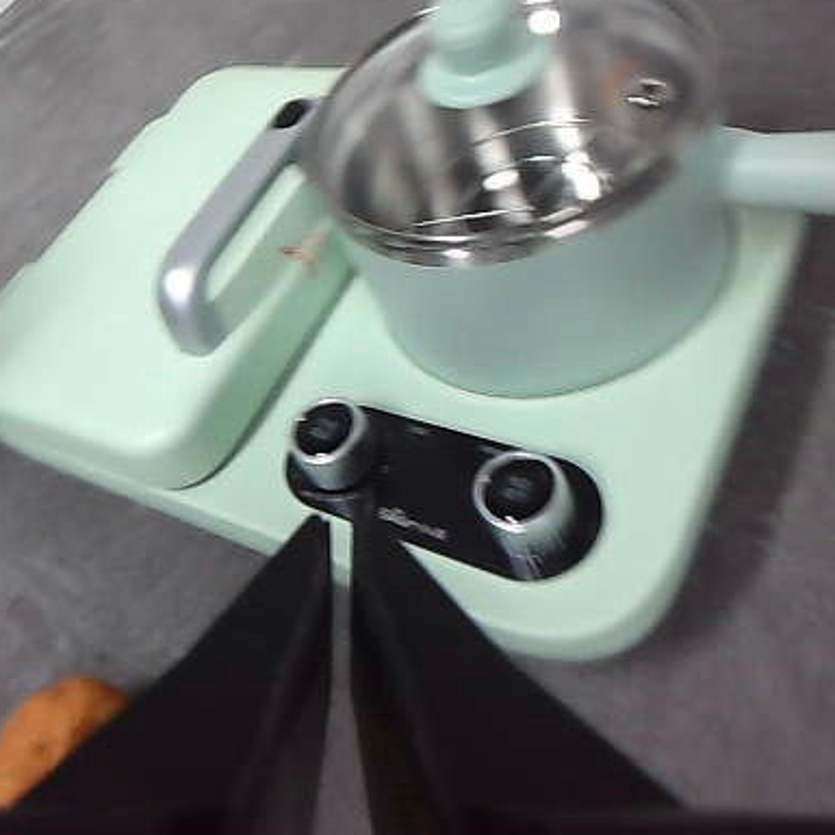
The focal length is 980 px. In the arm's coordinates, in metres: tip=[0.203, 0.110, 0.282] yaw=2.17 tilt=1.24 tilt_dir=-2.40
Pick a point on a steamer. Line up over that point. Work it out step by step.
Steamer: at (547, 283)
Spot straight below the gripper: below the picture
Gap right in the picture: about 0.024 m
Gap up in the picture: about 0.187 m
Picture right, in the arm's axes = (cos(yaw), sin(yaw)) = (cos(2.17), sin(2.17)) = (-0.564, 0.826)
Picture up, in the arm's axes = (-sin(yaw), cos(yaw)) = (-0.826, -0.564)
Move = gap right * picture right + gap up * picture up = 0.024 * (-0.564, 0.826) + 0.187 * (-0.826, -0.564) = (-0.168, -0.086) m
Goal = tip + move = (0.203, 0.110) + (-0.168, -0.086) = (0.035, 0.024) m
Distance to move = sqrt((-0.168)^2 + (-0.086)^2) = 0.189 m
Lined up before the move (within 0.02 m)? 0.189 >= 0.02, so no
